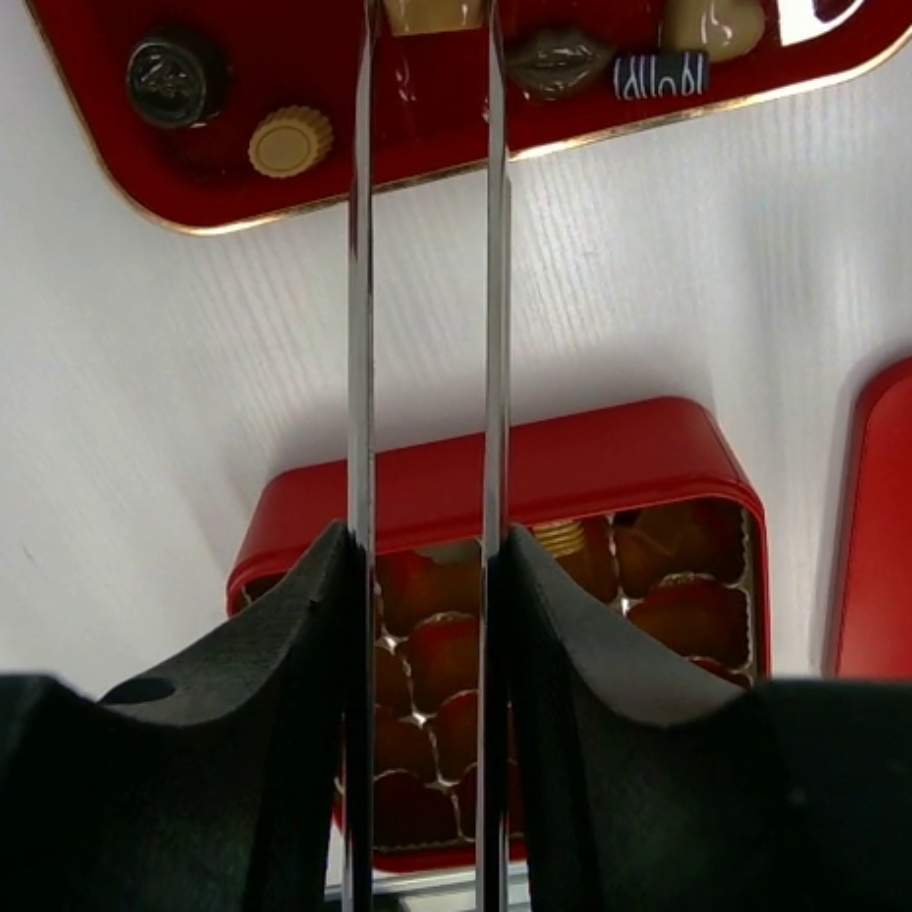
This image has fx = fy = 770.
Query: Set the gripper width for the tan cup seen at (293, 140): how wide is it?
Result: 1.8 centimetres
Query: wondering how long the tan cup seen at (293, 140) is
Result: 2.6 centimetres
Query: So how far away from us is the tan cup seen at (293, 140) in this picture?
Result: 22.2 centimetres
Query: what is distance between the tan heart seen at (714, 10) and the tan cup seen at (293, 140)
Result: 12.1 centimetres
